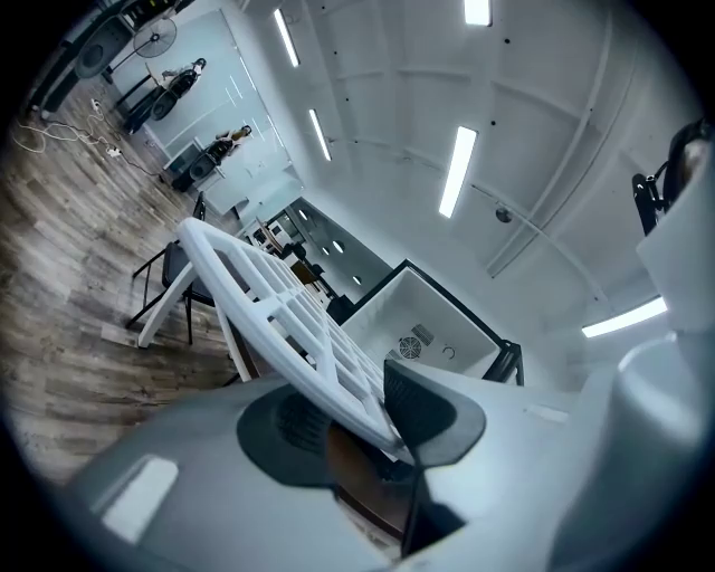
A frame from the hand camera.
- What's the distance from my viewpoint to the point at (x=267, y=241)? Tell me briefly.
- About 2.72 m from the camera.
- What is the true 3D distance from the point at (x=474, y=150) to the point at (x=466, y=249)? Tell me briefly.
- Somewhere around 2.09 m.
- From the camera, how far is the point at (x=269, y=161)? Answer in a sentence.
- It's 3.32 m away.
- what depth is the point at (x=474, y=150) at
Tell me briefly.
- Around 1.19 m.
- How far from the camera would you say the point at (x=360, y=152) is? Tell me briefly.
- Roughly 3.17 m from the viewpoint.
